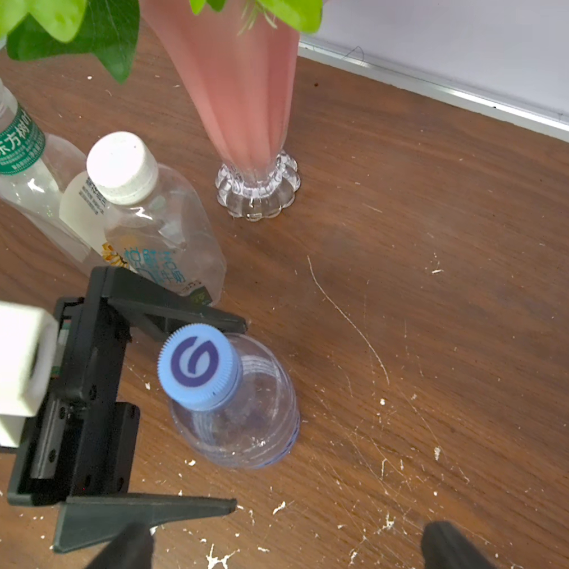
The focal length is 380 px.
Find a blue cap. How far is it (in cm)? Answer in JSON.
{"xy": [198, 358], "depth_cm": 16.4}
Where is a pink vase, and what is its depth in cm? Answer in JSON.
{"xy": [235, 62], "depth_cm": 23.9}
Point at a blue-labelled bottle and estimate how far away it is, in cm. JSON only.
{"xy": [224, 379], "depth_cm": 16.3}
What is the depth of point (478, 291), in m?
0.376
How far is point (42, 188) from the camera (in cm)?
27.4
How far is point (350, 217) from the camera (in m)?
0.414
